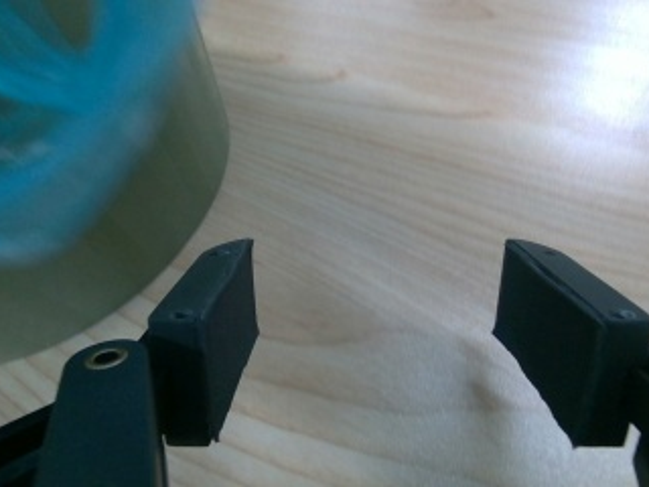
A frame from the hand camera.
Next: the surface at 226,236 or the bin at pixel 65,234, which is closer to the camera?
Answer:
The bin at pixel 65,234
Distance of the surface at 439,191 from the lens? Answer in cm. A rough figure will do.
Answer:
16 cm
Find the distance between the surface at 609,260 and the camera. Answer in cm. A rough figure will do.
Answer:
14 cm
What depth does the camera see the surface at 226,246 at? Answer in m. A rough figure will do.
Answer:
0.10 m
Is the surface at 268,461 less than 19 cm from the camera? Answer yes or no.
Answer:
Yes
